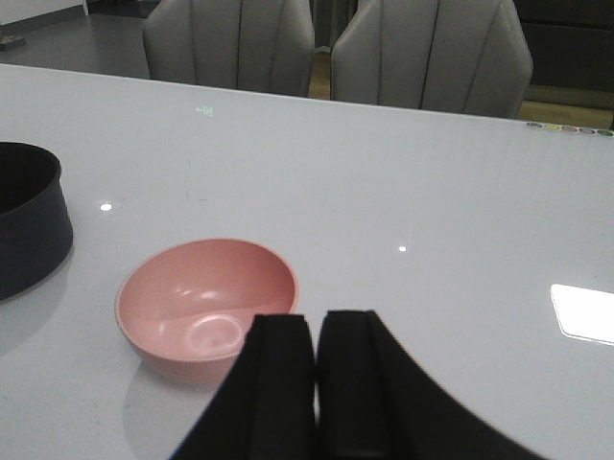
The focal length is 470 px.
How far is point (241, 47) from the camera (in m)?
1.33
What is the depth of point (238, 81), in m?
1.38
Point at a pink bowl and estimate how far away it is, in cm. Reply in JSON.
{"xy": [186, 307], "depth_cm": 38.6}
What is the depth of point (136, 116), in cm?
78.0
